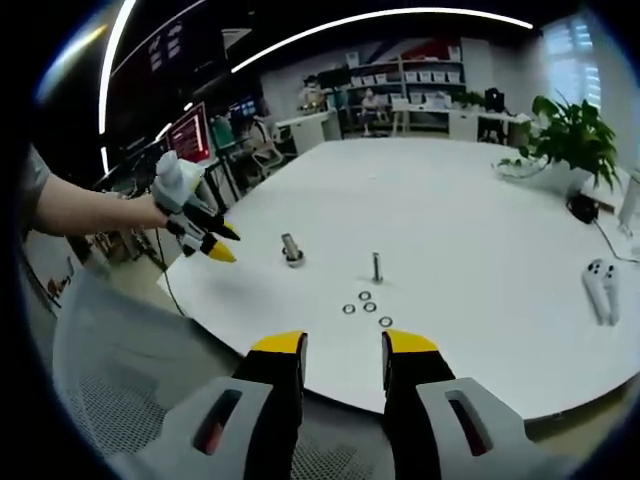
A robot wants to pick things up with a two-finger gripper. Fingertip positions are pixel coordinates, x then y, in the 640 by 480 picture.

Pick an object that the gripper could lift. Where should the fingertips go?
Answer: [[277, 249], [304, 247]]

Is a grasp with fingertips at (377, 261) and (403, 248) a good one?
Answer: No

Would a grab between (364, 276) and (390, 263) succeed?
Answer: Yes

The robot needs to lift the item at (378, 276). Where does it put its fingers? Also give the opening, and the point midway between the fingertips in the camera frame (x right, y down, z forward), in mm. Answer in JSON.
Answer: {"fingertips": [[363, 276], [391, 262]], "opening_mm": 51, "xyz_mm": [63, 46, 321]}

